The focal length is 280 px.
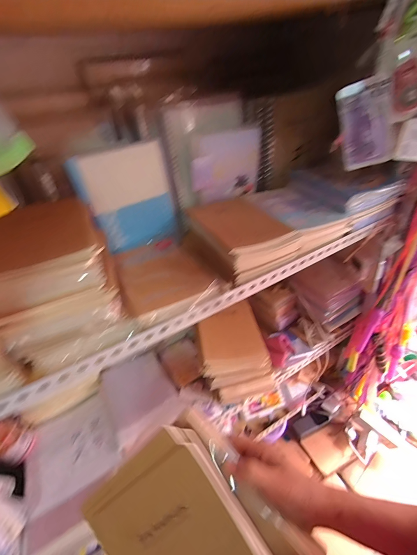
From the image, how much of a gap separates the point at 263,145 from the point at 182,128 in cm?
22.4

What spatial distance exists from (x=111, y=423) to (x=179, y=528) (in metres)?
0.402

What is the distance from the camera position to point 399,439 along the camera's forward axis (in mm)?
975

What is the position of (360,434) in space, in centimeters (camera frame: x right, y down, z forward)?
(51.9, 53.8, 95.7)

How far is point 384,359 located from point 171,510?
758 mm

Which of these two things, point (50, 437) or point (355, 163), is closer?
point (355, 163)

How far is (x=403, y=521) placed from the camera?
299 mm

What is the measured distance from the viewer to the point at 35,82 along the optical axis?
0.586 metres

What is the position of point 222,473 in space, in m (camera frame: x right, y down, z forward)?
(0.015, 0.211, 0.300)

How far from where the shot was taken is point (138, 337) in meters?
0.426

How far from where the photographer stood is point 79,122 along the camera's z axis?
555 mm

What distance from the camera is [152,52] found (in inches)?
25.99

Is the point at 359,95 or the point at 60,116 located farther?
the point at 60,116

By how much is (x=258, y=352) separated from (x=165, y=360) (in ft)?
0.914

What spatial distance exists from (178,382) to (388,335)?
0.598m

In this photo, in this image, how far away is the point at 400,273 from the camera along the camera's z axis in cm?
68.7

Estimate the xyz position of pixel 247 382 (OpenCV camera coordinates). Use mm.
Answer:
(95, 256, 678)

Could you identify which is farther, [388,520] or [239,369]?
[239,369]

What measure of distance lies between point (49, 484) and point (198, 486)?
0.443 m

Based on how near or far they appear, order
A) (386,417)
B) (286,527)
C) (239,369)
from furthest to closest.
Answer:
(386,417) → (239,369) → (286,527)

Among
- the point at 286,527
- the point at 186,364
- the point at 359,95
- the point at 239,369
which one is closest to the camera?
the point at 286,527

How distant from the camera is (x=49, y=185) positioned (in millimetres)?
535

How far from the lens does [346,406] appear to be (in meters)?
1.006
